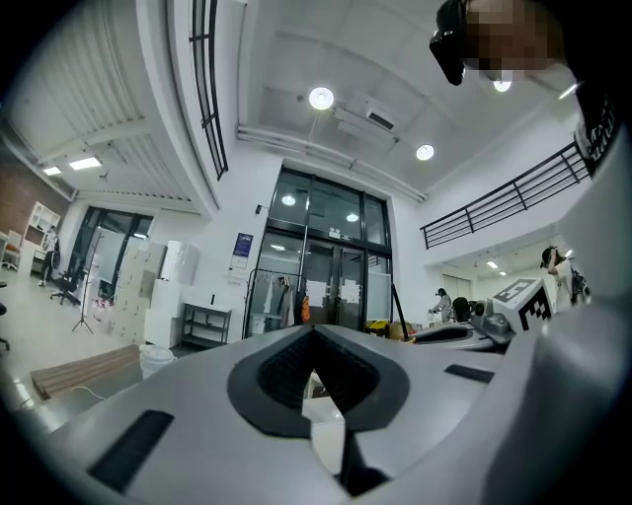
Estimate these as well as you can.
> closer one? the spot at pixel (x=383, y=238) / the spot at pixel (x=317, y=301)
spot at pixel (x=317, y=301)
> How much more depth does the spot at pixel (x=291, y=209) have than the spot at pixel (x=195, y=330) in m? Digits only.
1.56
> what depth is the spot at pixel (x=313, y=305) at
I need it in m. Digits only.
3.06
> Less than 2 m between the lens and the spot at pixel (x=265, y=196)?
No.
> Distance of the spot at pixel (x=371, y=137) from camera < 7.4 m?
Yes.
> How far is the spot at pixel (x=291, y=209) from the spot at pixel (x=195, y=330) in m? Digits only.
3.21
